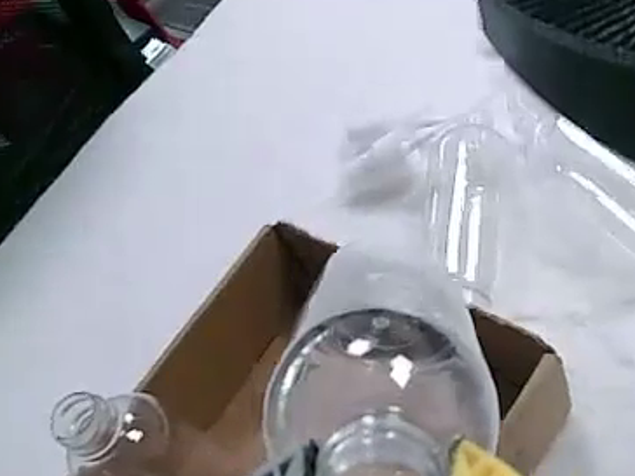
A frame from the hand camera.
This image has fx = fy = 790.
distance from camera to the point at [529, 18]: 14.0 centimetres.
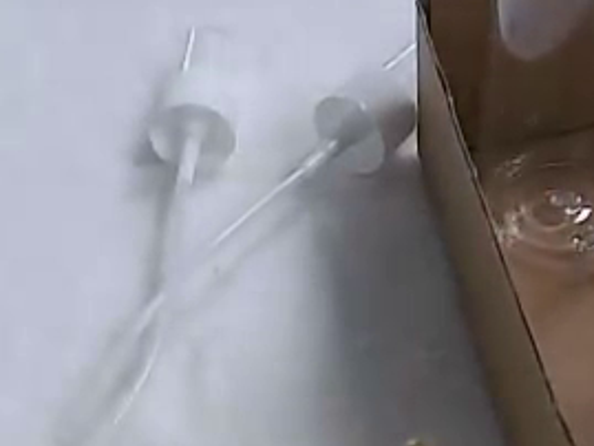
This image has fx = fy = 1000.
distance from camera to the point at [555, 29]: 19.4 centimetres.
